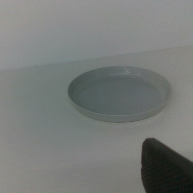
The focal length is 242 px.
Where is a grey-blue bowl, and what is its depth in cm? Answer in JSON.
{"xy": [120, 92], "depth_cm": 47.7}
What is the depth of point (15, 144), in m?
0.38
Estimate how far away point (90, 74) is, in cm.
53.6
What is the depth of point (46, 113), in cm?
44.7
